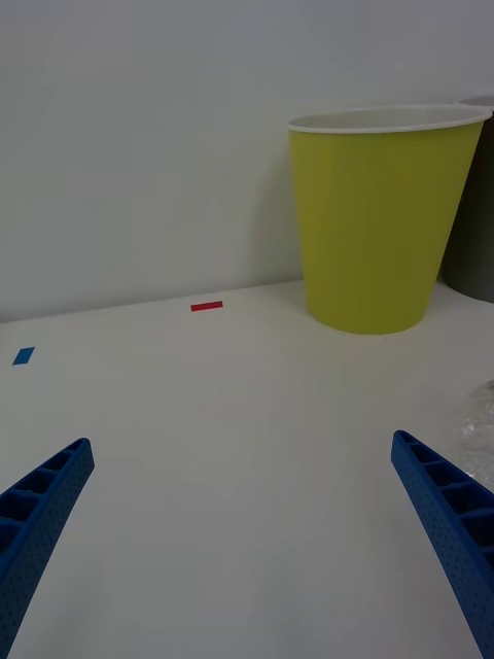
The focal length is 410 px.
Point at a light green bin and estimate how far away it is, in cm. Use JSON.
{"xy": [378, 217], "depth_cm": 40.4}
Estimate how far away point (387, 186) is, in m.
0.383
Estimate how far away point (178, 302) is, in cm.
60.7
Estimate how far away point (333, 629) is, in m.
0.234
